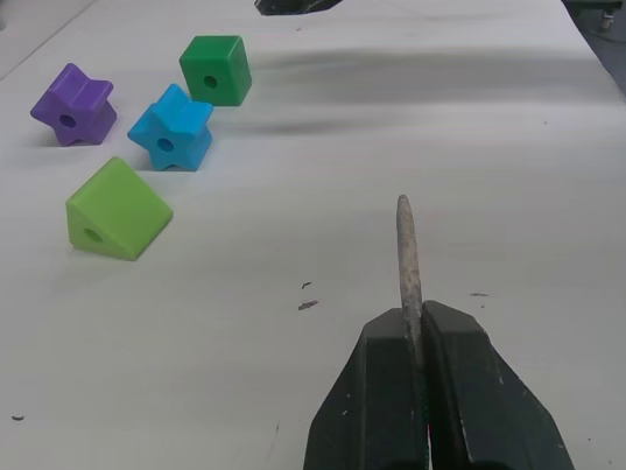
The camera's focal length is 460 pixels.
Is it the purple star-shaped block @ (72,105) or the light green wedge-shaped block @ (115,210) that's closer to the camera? The closer one is the light green wedge-shaped block.
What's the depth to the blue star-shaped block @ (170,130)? It's roughly 0.209 m from the lens.
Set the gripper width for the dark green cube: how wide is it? I'd estimate 0.038 m.
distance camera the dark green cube Somewhere near 0.251 m.
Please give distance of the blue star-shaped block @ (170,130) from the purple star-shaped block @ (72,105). Best guess: 0.066 m.
